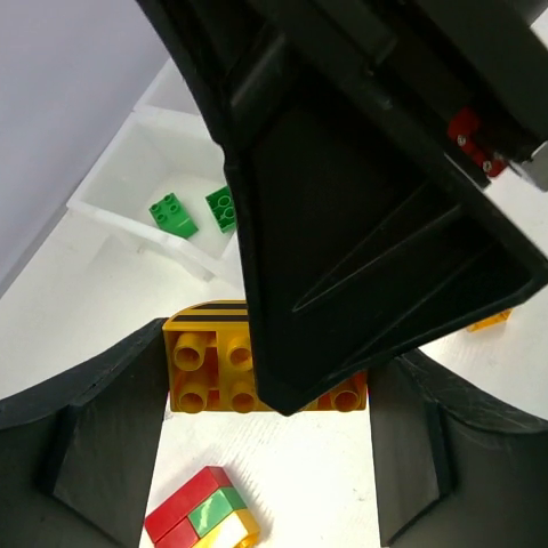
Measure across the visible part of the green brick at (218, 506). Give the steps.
Real size ≈ 3.7 cm
Edges: (193, 524), (237, 494)
Size in pixels = √((237 - 193)² + (524 - 494)²) = 53 px
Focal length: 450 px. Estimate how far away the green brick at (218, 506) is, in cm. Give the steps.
Depth = focal length · real size / size in pixels = 450 · 3.7 / 53 = 31.4 cm
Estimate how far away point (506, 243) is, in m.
0.08
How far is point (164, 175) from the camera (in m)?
0.50
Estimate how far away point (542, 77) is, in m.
0.07
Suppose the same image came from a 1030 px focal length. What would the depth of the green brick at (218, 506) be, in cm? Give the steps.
Depth = focal length · real size / size in pixels = 1030 · 3.7 / 53 = 71.9 cm
